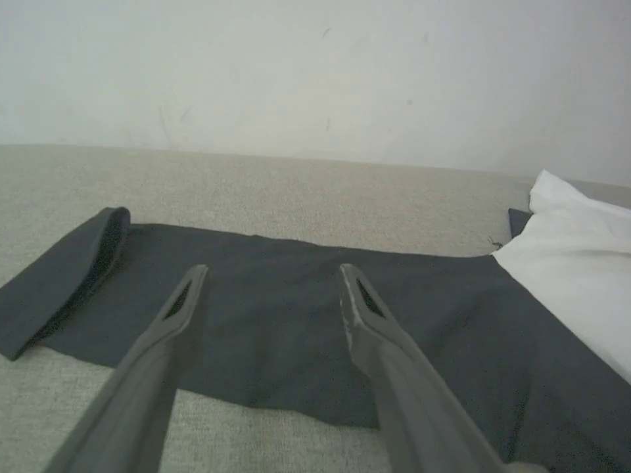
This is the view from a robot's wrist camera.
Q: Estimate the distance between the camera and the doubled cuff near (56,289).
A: Approximately 174 millimetres.
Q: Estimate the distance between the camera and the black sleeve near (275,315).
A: Approximately 197 millimetres.
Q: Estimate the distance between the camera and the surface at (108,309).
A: Approximately 180 millimetres.
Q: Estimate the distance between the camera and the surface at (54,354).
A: Approximately 158 millimetres.
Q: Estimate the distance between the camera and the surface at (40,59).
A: Approximately 406 millimetres.
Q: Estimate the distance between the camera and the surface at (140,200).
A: Approximately 271 millimetres.
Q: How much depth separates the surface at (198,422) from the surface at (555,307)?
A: Approximately 85 millimetres.
